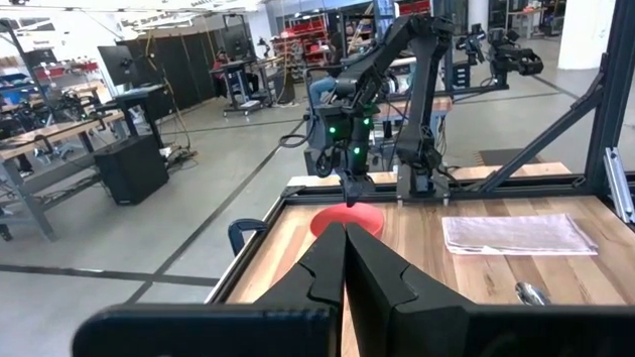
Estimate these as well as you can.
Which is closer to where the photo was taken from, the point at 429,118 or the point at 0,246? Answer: point at 429,118
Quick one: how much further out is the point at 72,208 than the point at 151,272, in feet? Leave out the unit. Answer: 4.3
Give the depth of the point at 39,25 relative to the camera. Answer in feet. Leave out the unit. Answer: 12.5
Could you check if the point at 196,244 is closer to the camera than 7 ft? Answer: No
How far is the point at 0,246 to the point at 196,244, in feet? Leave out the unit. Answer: 7.1
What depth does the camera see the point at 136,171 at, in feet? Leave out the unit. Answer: 11.2
